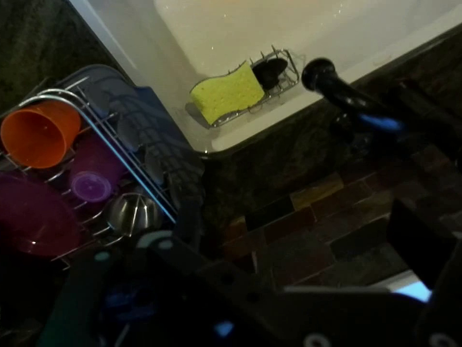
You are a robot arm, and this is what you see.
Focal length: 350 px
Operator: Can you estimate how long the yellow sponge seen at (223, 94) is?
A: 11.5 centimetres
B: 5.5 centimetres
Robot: A
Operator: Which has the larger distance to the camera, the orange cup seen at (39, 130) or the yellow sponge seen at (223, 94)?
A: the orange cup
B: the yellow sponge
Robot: B
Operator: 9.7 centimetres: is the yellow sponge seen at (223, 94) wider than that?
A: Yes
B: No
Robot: B
